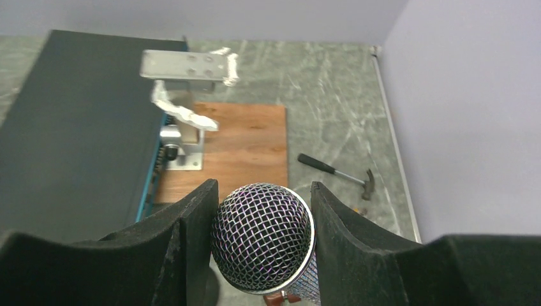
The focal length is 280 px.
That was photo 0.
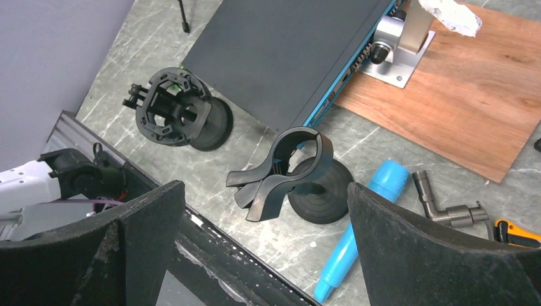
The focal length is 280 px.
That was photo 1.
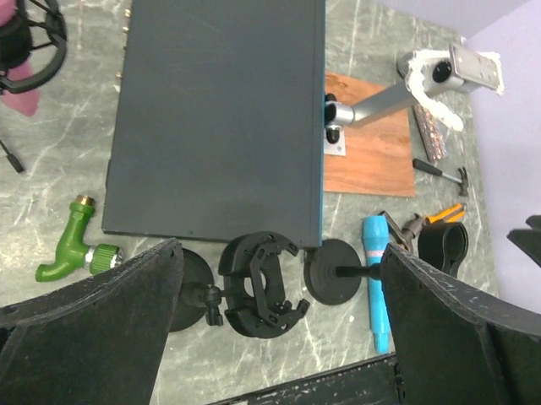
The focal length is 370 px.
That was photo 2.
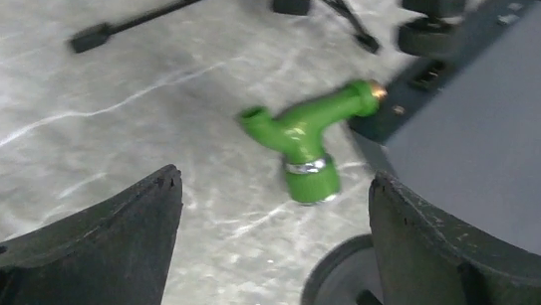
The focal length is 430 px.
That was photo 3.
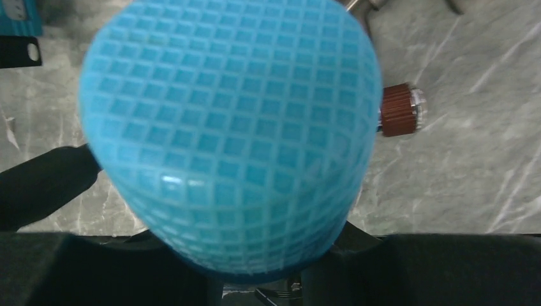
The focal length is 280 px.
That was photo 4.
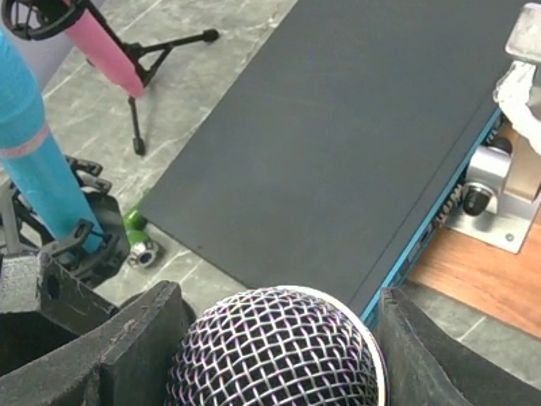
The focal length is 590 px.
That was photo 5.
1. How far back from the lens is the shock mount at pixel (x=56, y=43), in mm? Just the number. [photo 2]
262
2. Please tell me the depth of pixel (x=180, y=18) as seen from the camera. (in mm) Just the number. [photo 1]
633
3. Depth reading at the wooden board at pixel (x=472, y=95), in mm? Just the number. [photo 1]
389
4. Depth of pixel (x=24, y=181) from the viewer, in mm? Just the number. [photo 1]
427
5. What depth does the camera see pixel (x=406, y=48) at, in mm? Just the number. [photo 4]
210
